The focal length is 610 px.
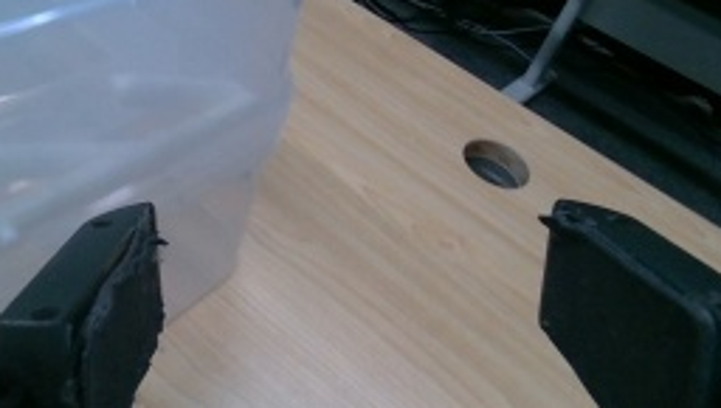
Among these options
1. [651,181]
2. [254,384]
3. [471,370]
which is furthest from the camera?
[651,181]

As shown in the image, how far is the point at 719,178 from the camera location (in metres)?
1.761

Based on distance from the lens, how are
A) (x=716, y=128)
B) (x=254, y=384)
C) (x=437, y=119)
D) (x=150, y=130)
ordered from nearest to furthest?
(x=150, y=130), (x=254, y=384), (x=437, y=119), (x=716, y=128)

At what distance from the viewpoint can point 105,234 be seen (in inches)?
3.26

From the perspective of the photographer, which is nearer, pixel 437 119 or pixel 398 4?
pixel 437 119

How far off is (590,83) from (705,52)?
0.419 metres

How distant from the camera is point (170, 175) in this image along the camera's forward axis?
20.8cm

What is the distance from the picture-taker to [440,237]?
37.3 cm

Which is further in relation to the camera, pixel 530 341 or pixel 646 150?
pixel 646 150

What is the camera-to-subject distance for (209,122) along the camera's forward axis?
0.209 meters

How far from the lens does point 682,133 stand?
1.873 m

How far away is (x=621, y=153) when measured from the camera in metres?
1.717

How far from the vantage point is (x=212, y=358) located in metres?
0.276

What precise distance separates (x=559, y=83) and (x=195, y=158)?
1.827 m

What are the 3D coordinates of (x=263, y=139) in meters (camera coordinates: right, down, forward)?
(-0.039, -0.026, 0.240)

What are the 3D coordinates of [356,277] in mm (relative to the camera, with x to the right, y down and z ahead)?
(-3, 39, 333)

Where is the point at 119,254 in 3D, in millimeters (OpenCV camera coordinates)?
(-32, 7, 79)

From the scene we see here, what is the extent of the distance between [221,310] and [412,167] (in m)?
0.173

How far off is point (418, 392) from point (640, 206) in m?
0.247

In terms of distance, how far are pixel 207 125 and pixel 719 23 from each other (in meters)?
1.623

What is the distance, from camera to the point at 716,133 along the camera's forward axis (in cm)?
190.4

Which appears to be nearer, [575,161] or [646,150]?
[575,161]

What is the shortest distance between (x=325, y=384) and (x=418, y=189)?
0.509ft
